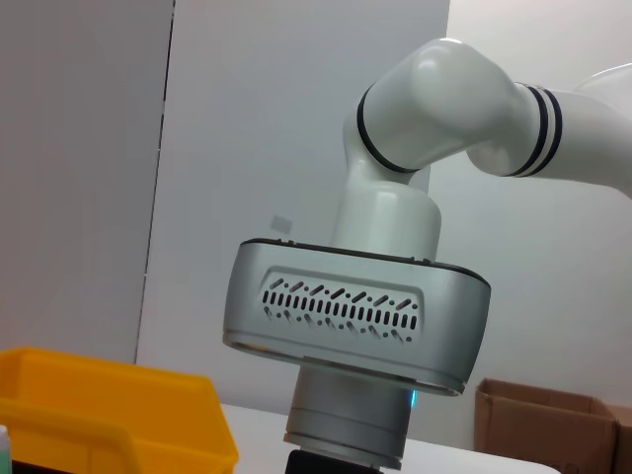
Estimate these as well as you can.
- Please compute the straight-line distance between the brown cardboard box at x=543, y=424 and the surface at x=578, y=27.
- 1.47 m.
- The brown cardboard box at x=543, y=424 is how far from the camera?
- 2.26 m.
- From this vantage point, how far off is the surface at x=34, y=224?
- 0.65 m.
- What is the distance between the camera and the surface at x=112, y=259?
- 0.81 m.
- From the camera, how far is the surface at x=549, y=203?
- 2.46 m.
